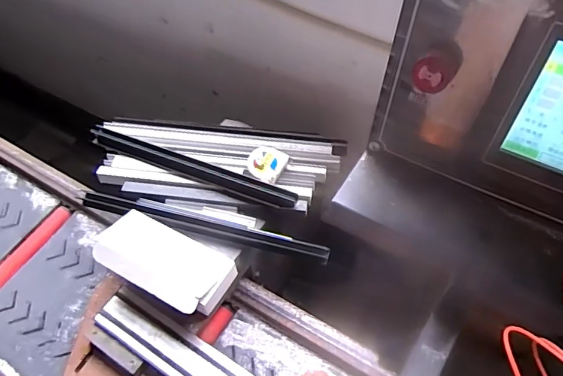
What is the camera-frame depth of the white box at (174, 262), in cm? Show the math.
Opposite edges: (106, 228), (223, 297)
Actual size parallel to the image plane ≈ 23.0 cm
Apparent size = √((223 - 106)² + (297 - 228)²) = 136 px
Focal length ≈ 460 px
Distance from the camera = focal length · actual size / apparent size = 460 · 23.0 / 136 = 77.8 cm
